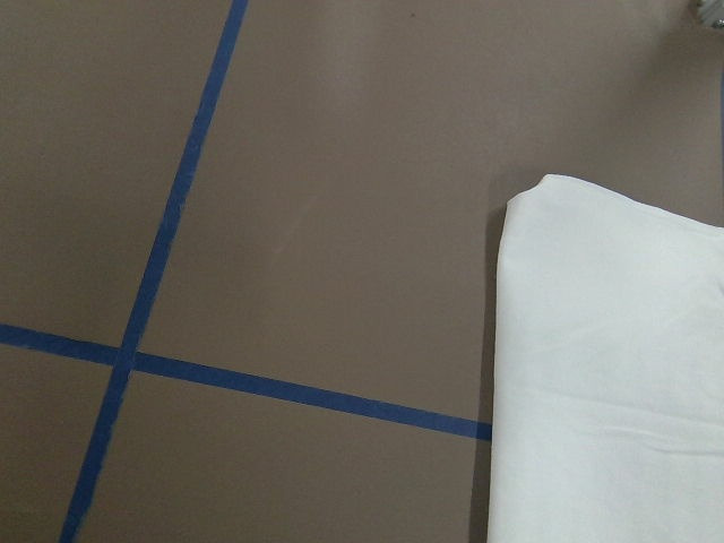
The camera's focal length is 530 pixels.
[request] Does the camera see the point at (405, 210) at a greater distance than the point at (242, 496)?
[reply] Yes.
[request] Which object lies further away from the lens, the point at (377, 319) or the point at (115, 503)?
[reply] The point at (377, 319).
[request] What's the depth of the point at (311, 289) in this frame in centimetres? Round it.
[reply] 32 cm.
[request] What depth does the camera see the point at (141, 51) at in centimetres? Round it.
[reply] 33 cm.
